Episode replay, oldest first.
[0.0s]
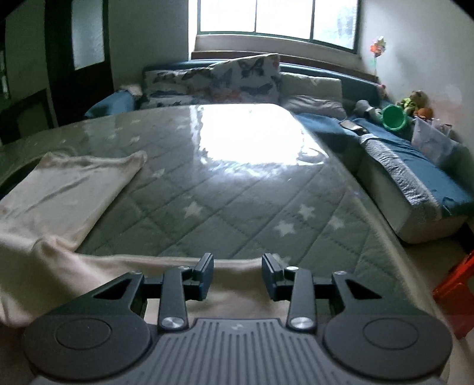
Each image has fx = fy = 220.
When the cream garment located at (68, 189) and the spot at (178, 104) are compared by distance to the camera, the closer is the cream garment located at (68, 189).
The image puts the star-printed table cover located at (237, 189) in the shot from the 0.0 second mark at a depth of 26.5 cm.
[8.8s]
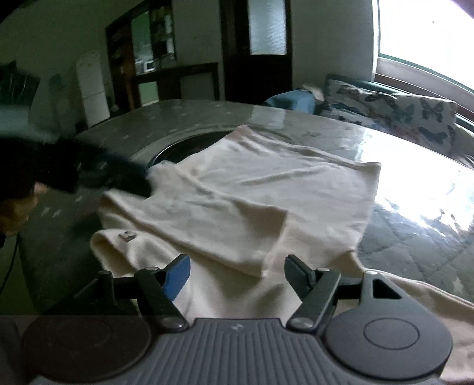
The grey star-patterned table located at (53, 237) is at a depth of 22.0 cm.
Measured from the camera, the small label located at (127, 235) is 18.3 cm away.
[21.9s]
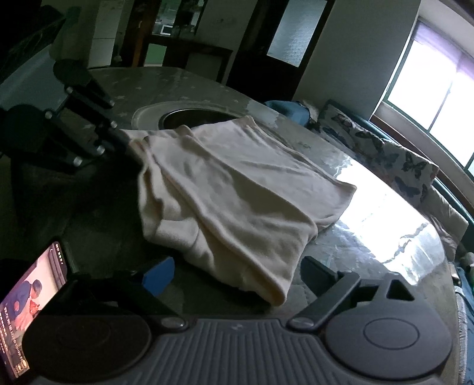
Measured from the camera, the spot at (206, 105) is 50.2 cm away.
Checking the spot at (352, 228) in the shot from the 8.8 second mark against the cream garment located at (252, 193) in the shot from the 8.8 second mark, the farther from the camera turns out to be the cream garment located at (252, 193) in the shot from the 8.8 second mark.
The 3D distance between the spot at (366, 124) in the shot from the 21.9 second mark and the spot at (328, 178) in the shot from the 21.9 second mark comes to 171.1 cm.
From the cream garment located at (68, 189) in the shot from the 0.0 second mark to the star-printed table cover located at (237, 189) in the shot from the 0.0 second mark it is 24.3 cm.
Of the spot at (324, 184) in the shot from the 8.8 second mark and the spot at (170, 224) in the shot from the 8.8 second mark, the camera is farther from the spot at (324, 184) in the shot from the 8.8 second mark.
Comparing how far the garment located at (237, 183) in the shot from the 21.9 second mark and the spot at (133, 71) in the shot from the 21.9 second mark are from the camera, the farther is the spot at (133, 71) in the shot from the 21.9 second mark.
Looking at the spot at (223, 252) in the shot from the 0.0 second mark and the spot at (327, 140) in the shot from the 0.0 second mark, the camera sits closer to the spot at (223, 252) in the shot from the 0.0 second mark.
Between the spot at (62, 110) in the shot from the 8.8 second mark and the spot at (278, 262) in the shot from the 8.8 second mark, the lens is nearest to the spot at (278, 262) in the shot from the 8.8 second mark.
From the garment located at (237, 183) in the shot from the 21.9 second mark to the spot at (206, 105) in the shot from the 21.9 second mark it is 34.1 cm.
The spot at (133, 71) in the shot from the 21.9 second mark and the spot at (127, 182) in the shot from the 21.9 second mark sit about 64.6 cm from each other.
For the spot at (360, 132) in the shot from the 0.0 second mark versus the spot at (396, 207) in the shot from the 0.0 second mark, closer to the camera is the spot at (396, 207) in the shot from the 0.0 second mark.
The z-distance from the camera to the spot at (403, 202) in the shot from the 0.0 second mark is 98.9 cm.
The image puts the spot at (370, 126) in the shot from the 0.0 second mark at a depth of 150.1 cm.
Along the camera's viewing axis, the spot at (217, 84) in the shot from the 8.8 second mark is 240.1 cm out.
